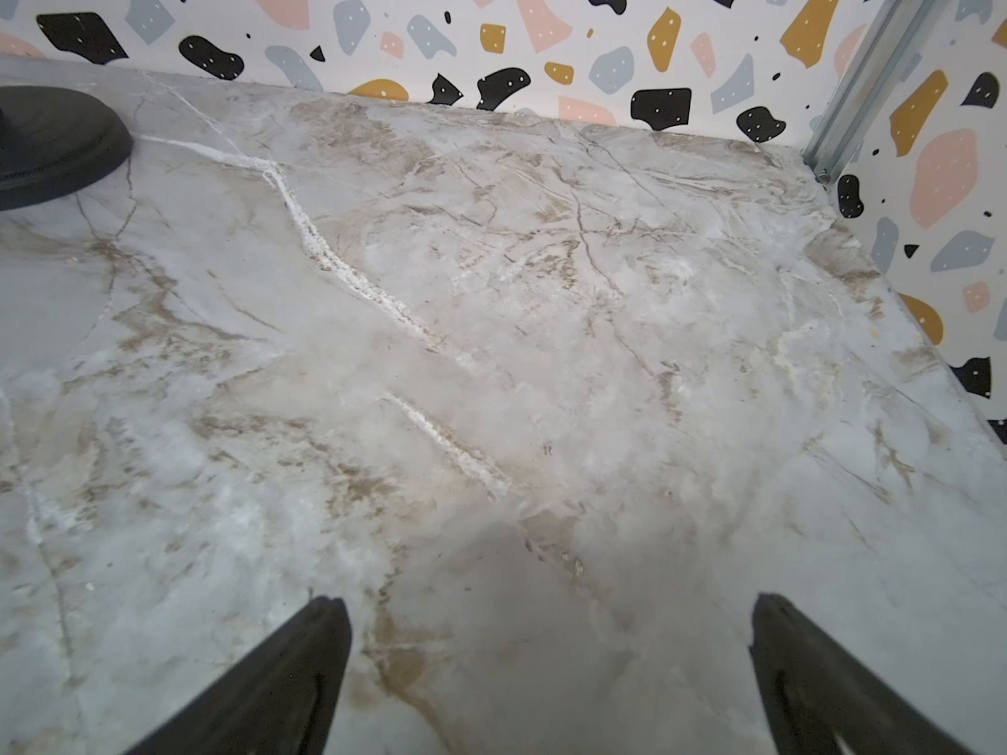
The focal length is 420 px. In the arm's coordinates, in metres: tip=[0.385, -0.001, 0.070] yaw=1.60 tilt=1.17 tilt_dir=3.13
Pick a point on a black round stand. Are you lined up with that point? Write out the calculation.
Black round stand: at (61, 143)
Spot straight below the gripper: (534, 661)
Error right in the picture ≈ -0.283 m
Error up in the picture ≈ 0.224 m
Picture right, in the arm's axes = (cos(yaw), sin(yaw)) = (cos(1.60), sin(1.60)) = (-0.029, 1.000)
Picture up, in the arm's axes = (-sin(yaw), cos(yaw)) = (-1.000, -0.029)
Move = error right × picture right + error up × picture up = -0.283 × (-0.029, 1.000) + 0.224 × (-1.000, -0.029) = (-0.216, -0.289) m
New position = tip + move = (0.385, -0.001) + (-0.216, -0.289) = (0.169, -0.290) m
Length of the move = √((-0.216)² + (-0.289)²) = 0.361 m
Lined up (within 0.02 m)? 0.361 ≥ 0.02, so no
